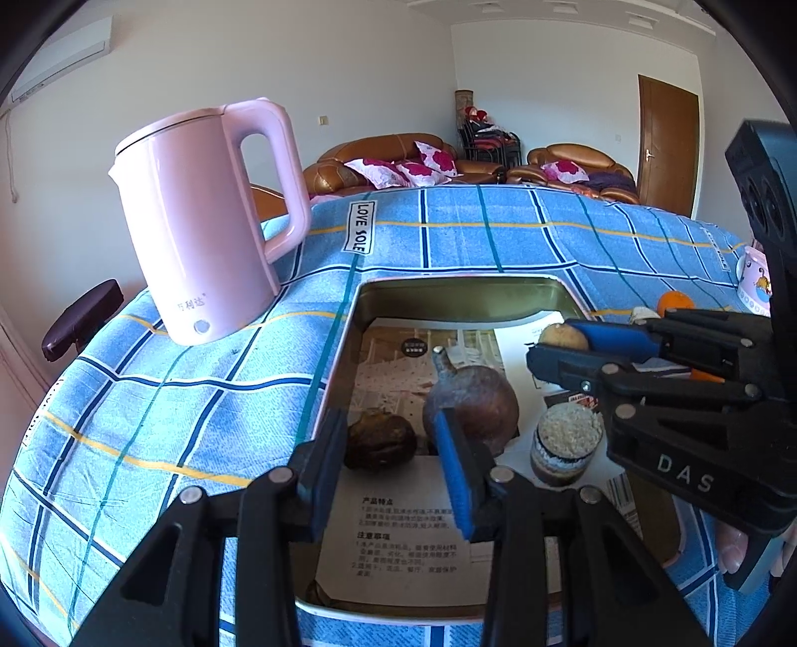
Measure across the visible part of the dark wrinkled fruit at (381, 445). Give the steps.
Physical size ≈ 2.8 cm
Opposite edges: (378, 472), (386, 411)
Size in pixels = √((386 − 378)² + (472 − 411)²) = 62 px
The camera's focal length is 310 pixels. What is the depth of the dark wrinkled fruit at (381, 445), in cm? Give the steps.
Depth = focal length × physical size ÷ size in pixels = 310 × 2.8 ÷ 62 = 14.0 cm
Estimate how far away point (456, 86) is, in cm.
314.7
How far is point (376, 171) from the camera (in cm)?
200.1
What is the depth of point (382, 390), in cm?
19.1
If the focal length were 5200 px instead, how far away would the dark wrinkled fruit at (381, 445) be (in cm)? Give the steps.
Depth = focal length × physical size ÷ size in pixels = 5200 × 2.8 ÷ 62 = 234.8 cm
